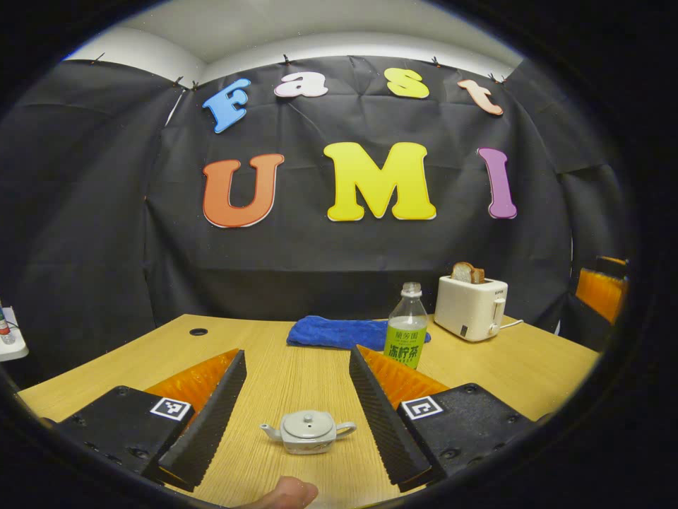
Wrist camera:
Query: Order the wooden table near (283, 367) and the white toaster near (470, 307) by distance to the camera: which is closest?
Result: The wooden table
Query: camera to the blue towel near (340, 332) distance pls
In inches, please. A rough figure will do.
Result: Roughly 21 inches
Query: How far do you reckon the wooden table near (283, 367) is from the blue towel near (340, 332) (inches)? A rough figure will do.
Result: Roughly 7 inches
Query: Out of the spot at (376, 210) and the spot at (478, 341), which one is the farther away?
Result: The spot at (376, 210)
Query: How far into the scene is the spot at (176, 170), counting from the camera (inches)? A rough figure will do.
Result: Roughly 27 inches
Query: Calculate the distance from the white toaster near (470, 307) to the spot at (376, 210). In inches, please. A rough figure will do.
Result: Roughly 16 inches
